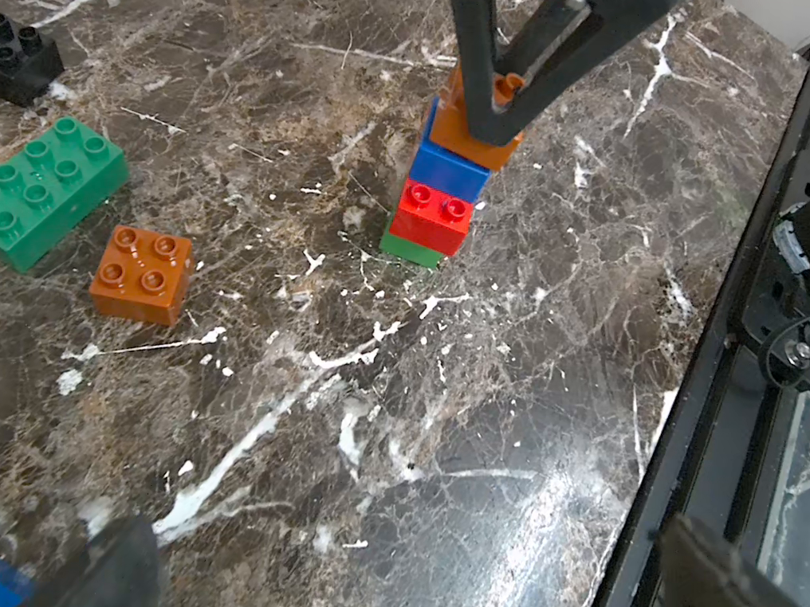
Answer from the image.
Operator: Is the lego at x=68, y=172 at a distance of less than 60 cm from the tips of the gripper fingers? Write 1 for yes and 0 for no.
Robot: 1
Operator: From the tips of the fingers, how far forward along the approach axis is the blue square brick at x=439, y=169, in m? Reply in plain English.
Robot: For the fingertips to be even with the blue square brick at x=439, y=169, the arm must advance 0.155 m.
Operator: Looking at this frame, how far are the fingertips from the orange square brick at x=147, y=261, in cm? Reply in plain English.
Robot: The straight-line distance between the gripper tips and the orange square brick at x=147, y=261 is 17.8 cm.
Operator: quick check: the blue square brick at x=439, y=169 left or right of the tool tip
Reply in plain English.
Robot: To reach the blue square brick at x=439, y=169, the hand has to go right.
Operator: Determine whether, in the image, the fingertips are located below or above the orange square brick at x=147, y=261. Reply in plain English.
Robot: In the image, the fingertips are below the orange square brick at x=147, y=261.
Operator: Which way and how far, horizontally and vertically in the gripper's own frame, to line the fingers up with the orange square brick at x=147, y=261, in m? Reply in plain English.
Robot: To center the orange square brick at x=147, y=261 on the tool axis, the gripper moves 0.109 m to the left and 0.022 m down.
